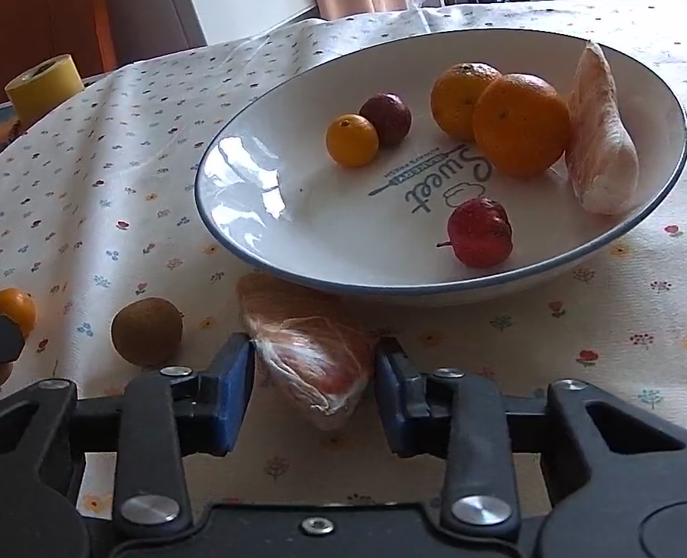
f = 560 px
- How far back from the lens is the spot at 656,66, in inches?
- Approximately 11.5 in.
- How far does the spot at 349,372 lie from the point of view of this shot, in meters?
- It's 0.134 m away.
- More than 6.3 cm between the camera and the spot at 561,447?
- Yes.
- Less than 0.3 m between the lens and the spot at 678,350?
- Yes.
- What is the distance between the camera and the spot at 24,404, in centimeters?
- Roughly 8.0 cm from the viewpoint.
